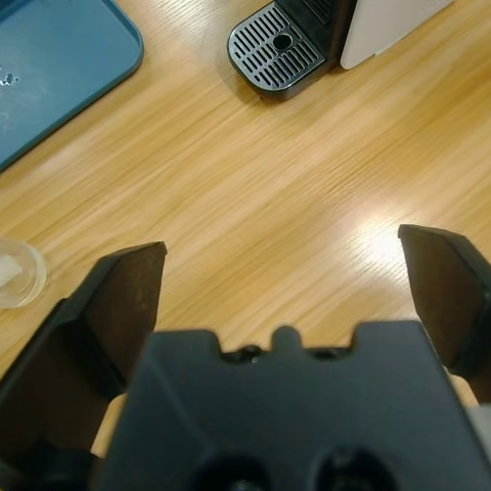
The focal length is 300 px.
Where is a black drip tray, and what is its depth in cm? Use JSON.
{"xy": [269, 50], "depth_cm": 30.1}
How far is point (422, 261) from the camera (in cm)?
10.6
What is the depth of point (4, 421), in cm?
5.6
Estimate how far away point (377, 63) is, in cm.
33.1
